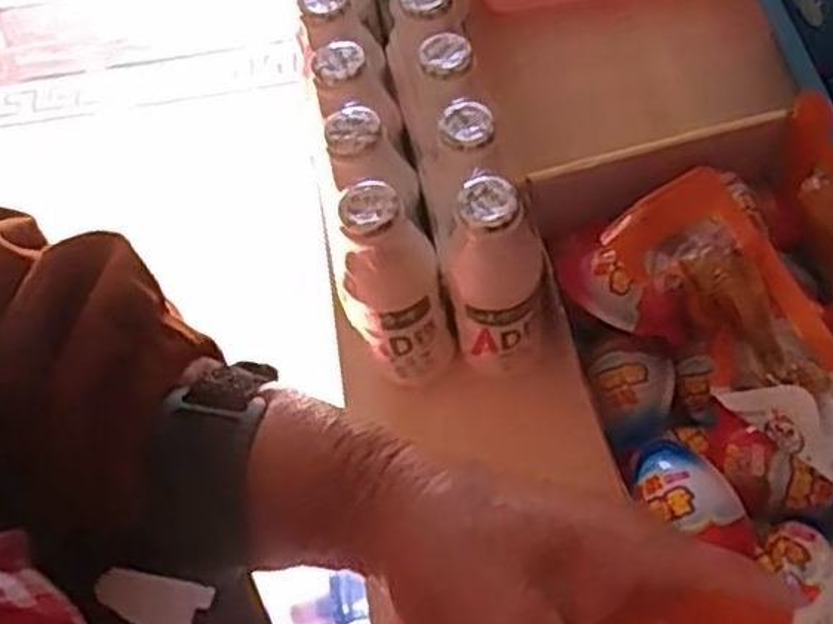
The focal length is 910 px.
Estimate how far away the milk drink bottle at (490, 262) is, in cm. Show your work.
Edge pixels: (492, 176), (492, 373)
Actual span ≈ 10.5 cm
Span in pixels = 373 − 176 = 197 px
Distance from the camera = focal length × actual span / span in pixels = 910 × 10.5 / 197 = 48.5 cm
